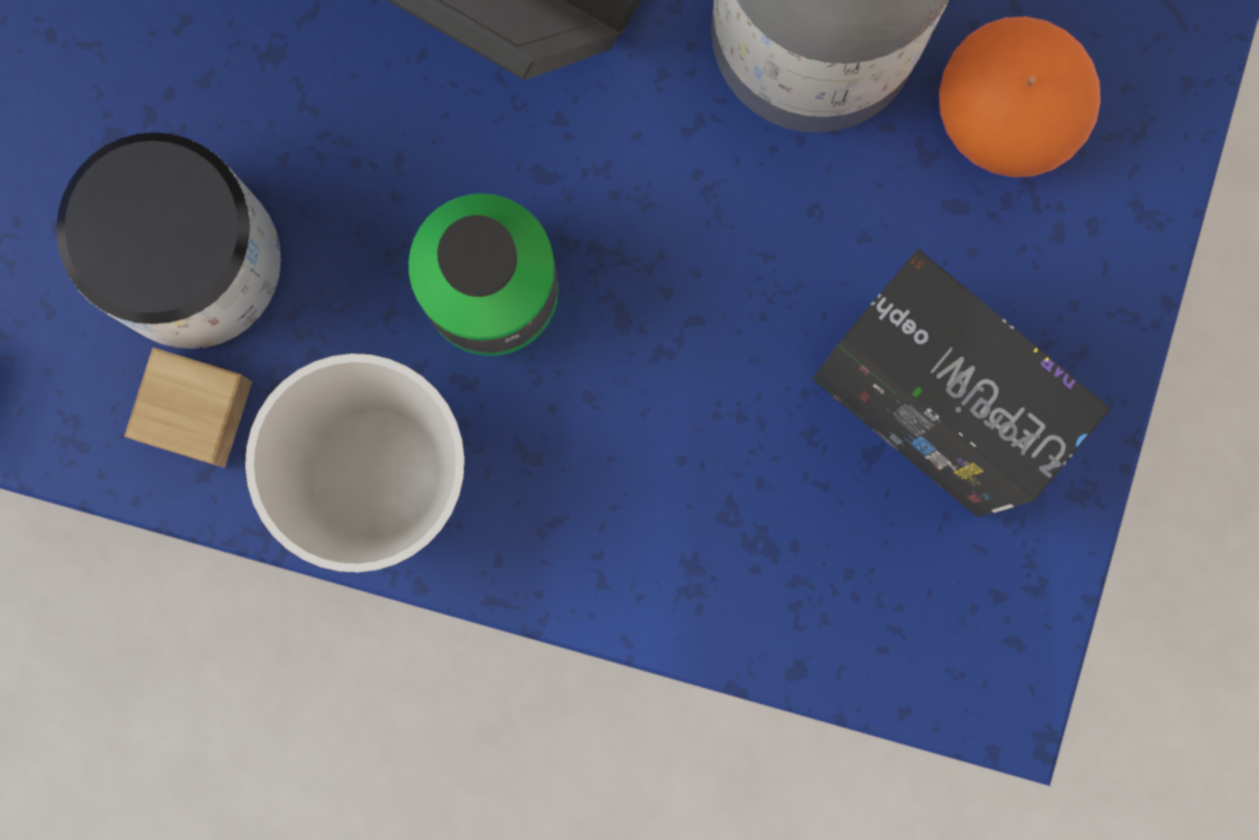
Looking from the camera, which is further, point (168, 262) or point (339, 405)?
point (339, 405)

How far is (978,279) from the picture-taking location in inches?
49.32

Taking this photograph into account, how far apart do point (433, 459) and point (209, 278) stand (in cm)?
14.6

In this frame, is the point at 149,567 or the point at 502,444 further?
the point at 149,567

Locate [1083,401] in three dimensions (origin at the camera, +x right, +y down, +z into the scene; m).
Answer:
(0.162, -0.006, 1.069)

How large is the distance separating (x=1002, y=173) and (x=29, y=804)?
1014 mm

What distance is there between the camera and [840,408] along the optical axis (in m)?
1.249

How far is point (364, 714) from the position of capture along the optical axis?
78.85 inches

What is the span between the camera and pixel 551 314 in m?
1.242

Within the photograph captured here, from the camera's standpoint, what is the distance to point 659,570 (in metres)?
1.245

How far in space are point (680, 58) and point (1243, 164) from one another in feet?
2.834

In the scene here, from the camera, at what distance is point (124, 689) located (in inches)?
78.89

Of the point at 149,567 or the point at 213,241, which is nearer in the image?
the point at 213,241

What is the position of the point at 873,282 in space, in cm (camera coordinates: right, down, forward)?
(10.2, -5.7, 125.3)

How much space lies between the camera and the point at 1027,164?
1.213m

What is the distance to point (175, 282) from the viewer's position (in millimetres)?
1142

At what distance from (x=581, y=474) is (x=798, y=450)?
90 mm
